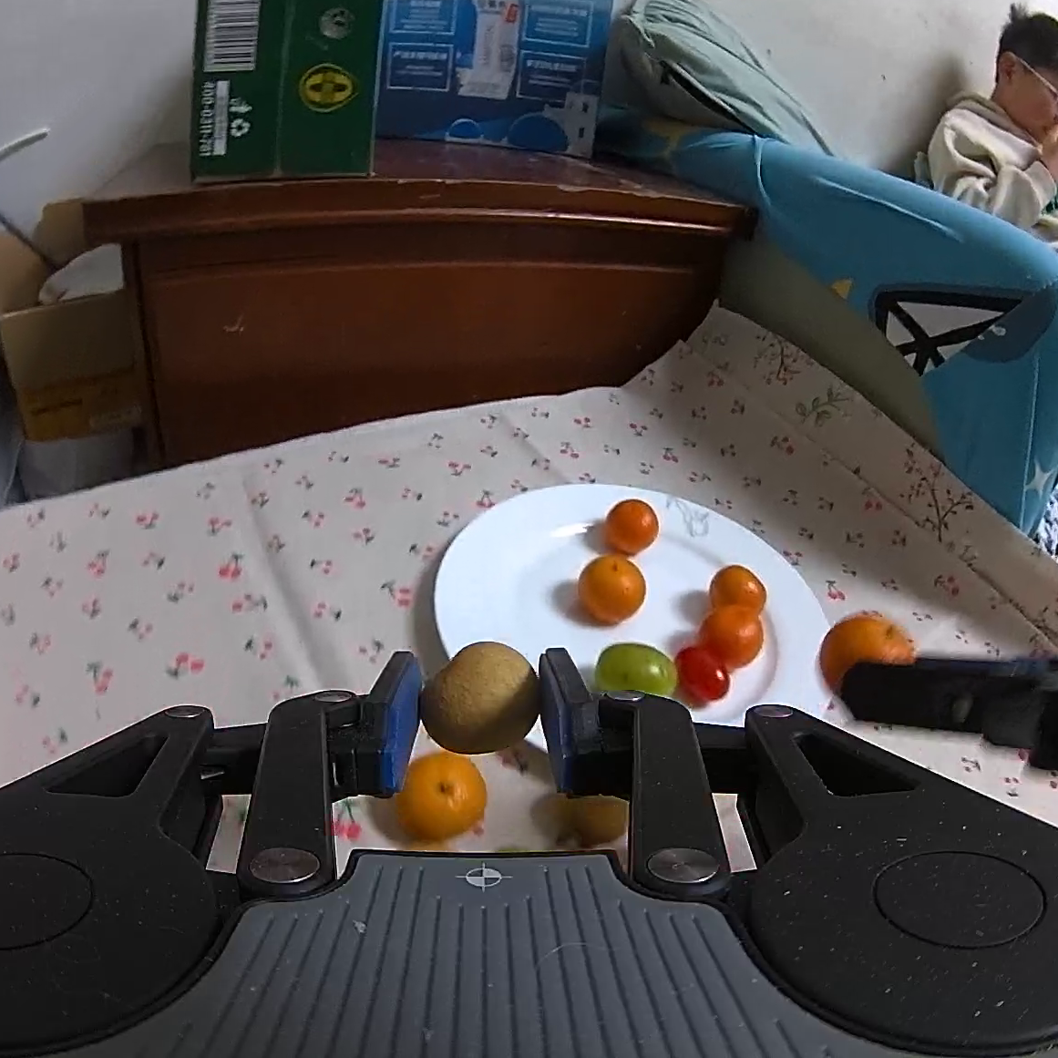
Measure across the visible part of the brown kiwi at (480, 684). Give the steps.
Physical span ≈ 2.4 cm
Endpoints: (480, 642), (480, 754)
Apparent span = 754 - 642 = 112 px
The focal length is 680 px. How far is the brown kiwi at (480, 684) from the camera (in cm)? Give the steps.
Distance = focal length · physical span / apparent span = 680 · 2.4 / 112 = 14.6 cm
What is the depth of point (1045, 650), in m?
0.31
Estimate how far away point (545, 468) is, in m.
0.44
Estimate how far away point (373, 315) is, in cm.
45.4
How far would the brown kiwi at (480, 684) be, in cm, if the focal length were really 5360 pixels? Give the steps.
Distance = focal length · physical span / apparent span = 5360 · 2.4 / 112 = 114.9 cm
